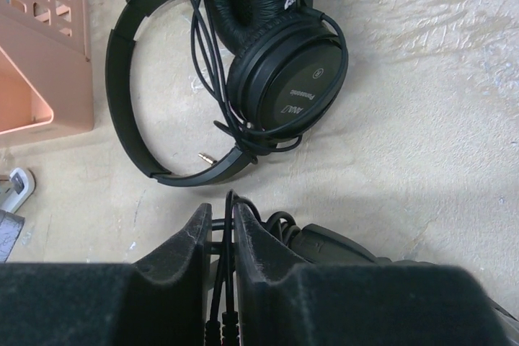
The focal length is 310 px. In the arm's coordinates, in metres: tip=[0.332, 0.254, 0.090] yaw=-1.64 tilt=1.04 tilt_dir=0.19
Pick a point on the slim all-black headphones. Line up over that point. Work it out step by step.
Slim all-black headphones: at (278, 91)
Going straight down, the gripper lands at: (269, 208)
Gap right in the image: about 0.023 m
Gap up in the image: about 0.062 m
Image right, in the arm's axes = (cos(yaw), sin(yaw)) = (cos(-1.64), sin(-1.64)) = (-0.069, -0.998)
Image up, in the arm's axes = (-sin(yaw), cos(yaw)) = (0.998, -0.069)
Move = gap right * image right + gap up * image up = 0.023 * (-0.069, -0.998) + 0.062 * (0.998, -0.069) = (0.060, -0.027) m
Target = tip + move = (0.332, 0.254) + (0.060, -0.027) = (0.392, 0.227) m
Distance to move = sqrt(0.060^2 + (-0.027)^2) = 0.066 m
Lined up to begin with (within 0.02 m)? 0.066 >= 0.02, so no
